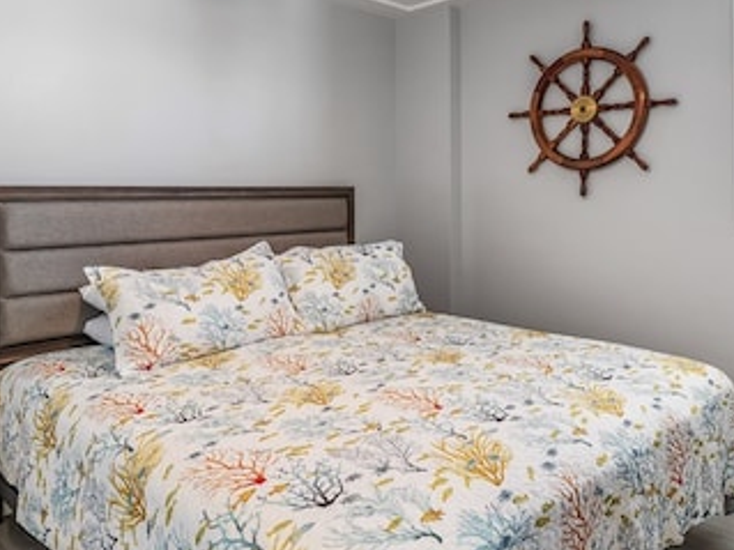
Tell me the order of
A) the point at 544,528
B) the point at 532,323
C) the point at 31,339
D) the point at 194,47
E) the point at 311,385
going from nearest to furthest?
the point at 544,528, the point at 311,385, the point at 31,339, the point at 194,47, the point at 532,323

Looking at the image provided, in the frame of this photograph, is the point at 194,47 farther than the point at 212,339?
Yes

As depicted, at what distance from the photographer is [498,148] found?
3818 millimetres

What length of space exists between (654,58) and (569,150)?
62 cm

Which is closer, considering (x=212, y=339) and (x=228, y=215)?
(x=212, y=339)

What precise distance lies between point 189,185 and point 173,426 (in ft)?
5.46

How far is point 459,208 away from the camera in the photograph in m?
4.04

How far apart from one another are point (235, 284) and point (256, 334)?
0.74 ft

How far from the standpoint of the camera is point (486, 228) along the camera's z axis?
3939mm

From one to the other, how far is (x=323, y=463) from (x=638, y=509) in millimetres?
885

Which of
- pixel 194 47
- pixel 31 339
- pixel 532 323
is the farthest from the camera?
pixel 532 323

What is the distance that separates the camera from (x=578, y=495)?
1.64 meters

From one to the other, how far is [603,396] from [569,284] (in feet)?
5.26

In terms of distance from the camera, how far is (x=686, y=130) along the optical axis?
3081 mm

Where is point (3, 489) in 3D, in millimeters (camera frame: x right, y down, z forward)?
(-1361, 785, 2566)

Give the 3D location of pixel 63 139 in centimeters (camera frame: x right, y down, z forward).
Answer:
(-131, -59, 278)

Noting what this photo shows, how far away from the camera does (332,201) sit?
383 cm

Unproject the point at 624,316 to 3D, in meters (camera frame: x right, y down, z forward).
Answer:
(1.30, 0.19, 3.41)

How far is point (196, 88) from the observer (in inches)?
126

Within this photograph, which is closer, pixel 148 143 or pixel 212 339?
pixel 212 339

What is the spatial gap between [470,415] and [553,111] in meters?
2.17

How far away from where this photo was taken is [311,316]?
118 inches

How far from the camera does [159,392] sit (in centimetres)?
213
